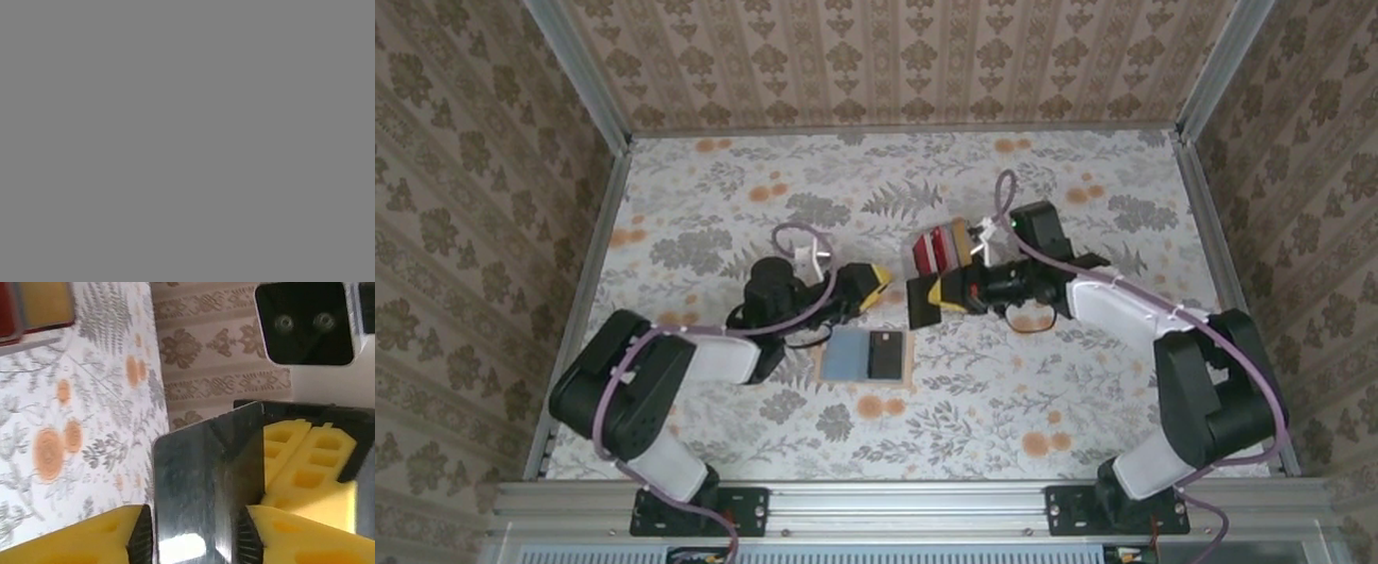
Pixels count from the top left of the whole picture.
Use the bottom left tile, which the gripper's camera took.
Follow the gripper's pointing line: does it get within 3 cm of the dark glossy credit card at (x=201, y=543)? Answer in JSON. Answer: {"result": true}
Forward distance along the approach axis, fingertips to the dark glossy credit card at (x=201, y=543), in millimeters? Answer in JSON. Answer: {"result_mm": 6}
